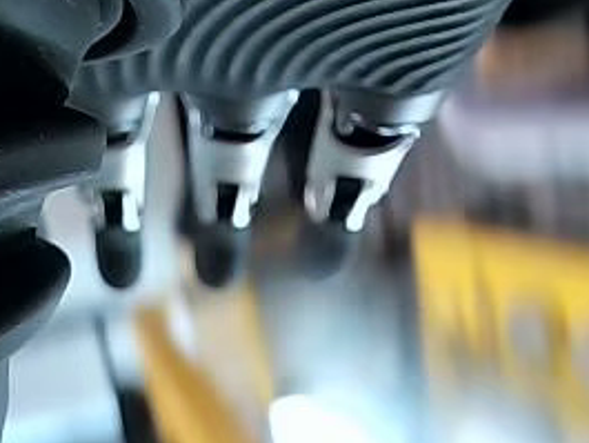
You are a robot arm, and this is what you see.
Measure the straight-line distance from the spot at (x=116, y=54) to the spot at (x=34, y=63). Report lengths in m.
0.019 metres
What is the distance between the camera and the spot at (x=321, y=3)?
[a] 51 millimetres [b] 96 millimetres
[b]
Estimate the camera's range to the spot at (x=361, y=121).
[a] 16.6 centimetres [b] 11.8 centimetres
[a]
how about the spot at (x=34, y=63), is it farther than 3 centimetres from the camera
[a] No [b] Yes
[b]
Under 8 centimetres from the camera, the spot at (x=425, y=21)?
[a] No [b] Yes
[a]
